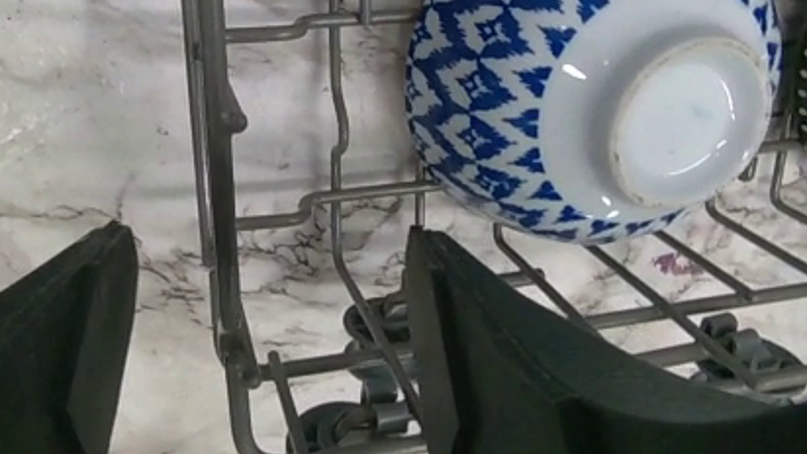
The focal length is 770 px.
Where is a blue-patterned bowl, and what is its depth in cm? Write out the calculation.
Location: (596, 53)
Opposite edges: (424, 7), (768, 115)
Size in the image = sqrt((768 - 424)^2 + (115 - 7)^2) = 361 px
Real size ≈ 9.6 cm
Depth = focal length * real size / size in the image = 770 * 9.6 / 361 = 20.5 cm
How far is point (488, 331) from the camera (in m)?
0.091
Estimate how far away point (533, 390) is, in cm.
7.2
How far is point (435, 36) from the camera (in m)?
0.221
